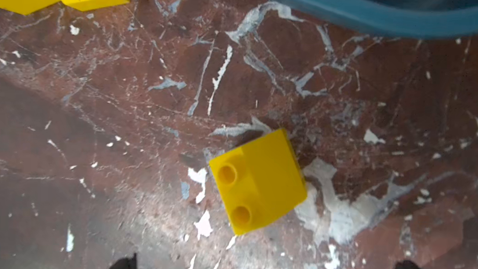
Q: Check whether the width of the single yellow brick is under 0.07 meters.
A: yes
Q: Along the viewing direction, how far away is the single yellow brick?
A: ~0.127 meters
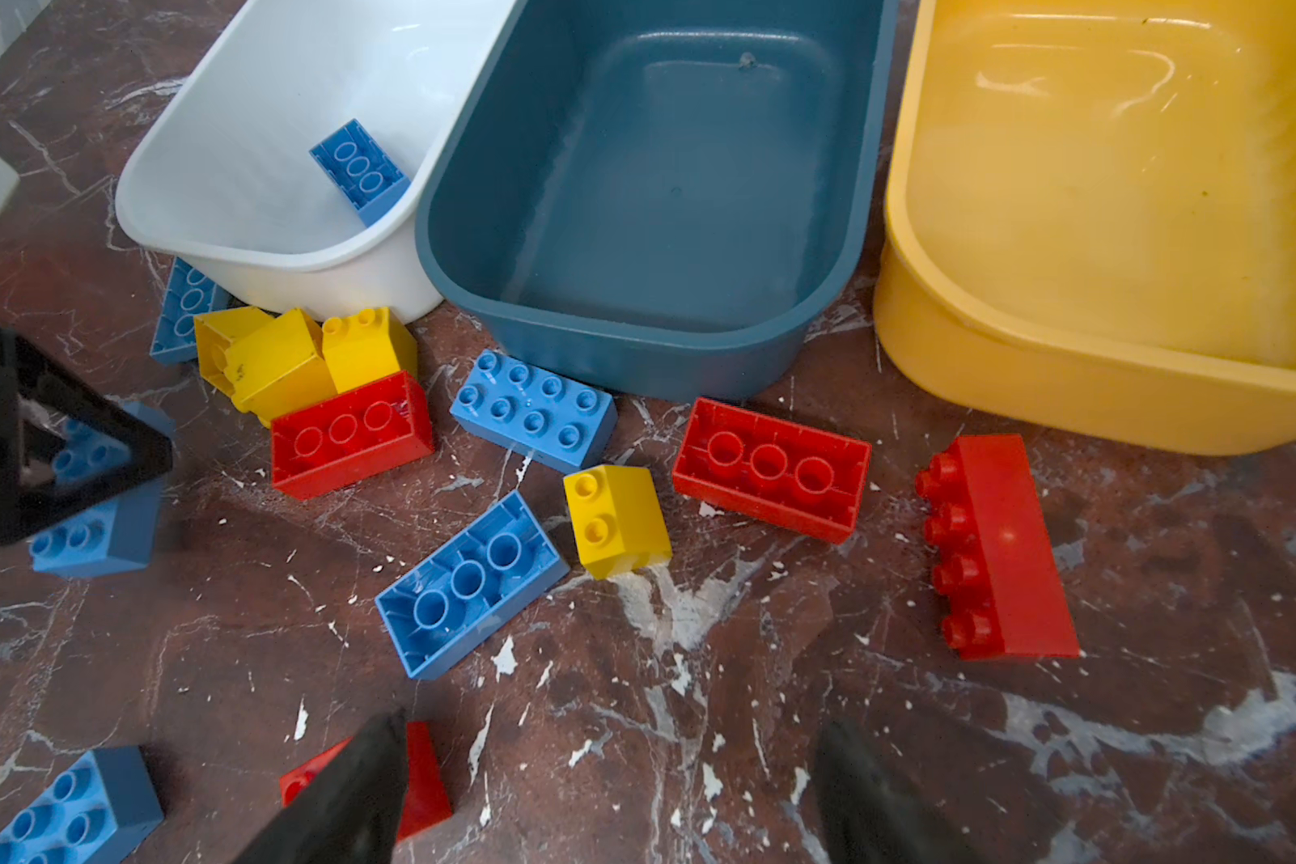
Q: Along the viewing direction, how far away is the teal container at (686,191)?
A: ~0.278 meters
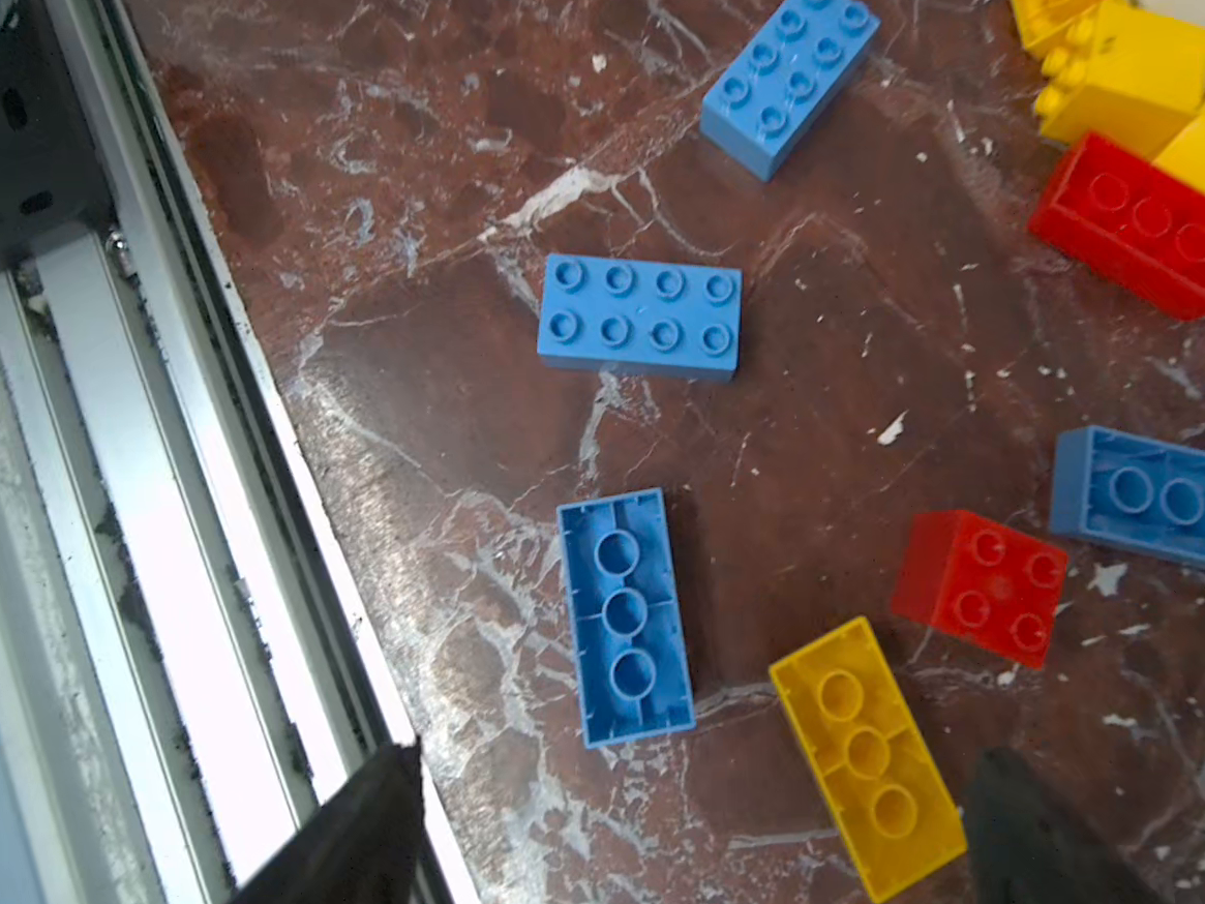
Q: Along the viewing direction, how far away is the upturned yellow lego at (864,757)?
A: ~0.202 meters
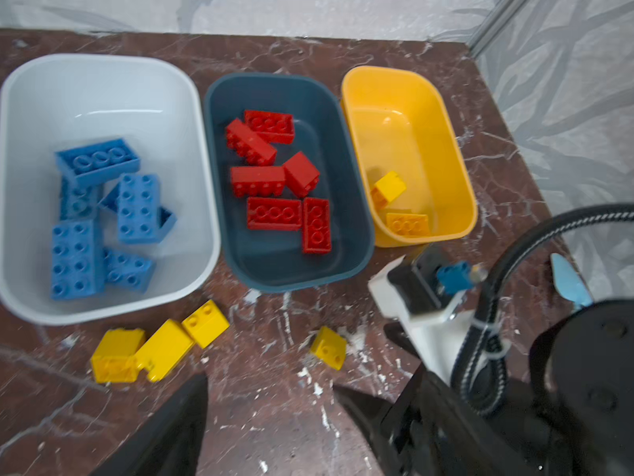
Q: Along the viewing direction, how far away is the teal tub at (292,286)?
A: ~0.258 meters
